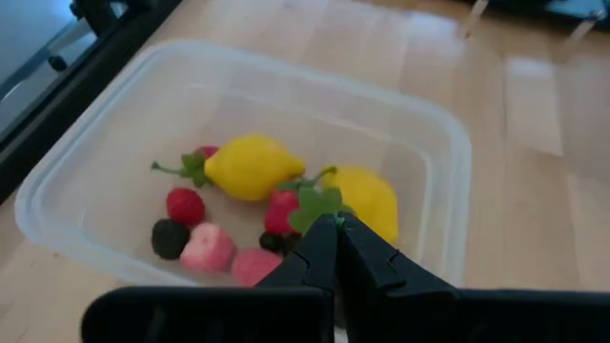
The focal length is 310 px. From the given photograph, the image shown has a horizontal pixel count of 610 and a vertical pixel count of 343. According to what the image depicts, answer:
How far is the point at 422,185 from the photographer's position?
0.741ft

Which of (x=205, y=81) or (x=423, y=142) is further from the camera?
(x=205, y=81)

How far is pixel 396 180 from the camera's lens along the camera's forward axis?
0.23 meters

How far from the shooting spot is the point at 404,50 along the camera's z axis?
0.30 m

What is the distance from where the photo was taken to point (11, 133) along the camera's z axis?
0.21 m

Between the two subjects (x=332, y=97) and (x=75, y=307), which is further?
(x=332, y=97)

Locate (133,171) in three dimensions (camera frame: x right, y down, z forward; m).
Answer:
(-0.126, -0.002, 0.222)

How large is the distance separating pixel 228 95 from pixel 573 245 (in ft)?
0.91

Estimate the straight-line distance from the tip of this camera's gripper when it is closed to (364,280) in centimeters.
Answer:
3.9

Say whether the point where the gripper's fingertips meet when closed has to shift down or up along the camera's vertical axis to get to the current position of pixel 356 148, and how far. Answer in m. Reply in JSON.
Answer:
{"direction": "up", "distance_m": 0.040}

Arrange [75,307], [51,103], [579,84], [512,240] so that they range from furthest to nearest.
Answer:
[579,84] > [51,103] > [512,240] > [75,307]

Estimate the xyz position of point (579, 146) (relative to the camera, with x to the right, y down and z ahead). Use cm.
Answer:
(22.3, -2.3, 25.0)

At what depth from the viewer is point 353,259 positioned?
80 millimetres

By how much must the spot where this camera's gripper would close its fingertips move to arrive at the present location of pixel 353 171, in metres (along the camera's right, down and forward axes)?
(0.018, -0.021, 0.080)

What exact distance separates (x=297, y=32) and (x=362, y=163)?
16.0 centimetres

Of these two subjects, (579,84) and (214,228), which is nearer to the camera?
(214,228)

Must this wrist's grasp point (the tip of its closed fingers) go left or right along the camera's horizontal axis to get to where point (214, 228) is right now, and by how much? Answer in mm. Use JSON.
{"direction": "left", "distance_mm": 65}

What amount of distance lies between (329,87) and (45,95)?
22.4 centimetres

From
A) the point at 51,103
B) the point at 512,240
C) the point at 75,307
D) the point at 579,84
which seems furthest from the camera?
the point at 579,84

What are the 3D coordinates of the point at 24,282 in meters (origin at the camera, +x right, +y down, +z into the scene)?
(-0.169, 0.064, 0.182)

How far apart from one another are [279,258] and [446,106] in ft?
0.64

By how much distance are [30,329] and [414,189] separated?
0.818 ft

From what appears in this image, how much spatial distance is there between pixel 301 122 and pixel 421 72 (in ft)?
0.42

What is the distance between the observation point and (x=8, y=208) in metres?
0.20

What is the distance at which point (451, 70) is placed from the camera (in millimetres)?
288

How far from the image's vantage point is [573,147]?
24.9 centimetres

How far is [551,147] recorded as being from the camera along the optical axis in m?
0.25
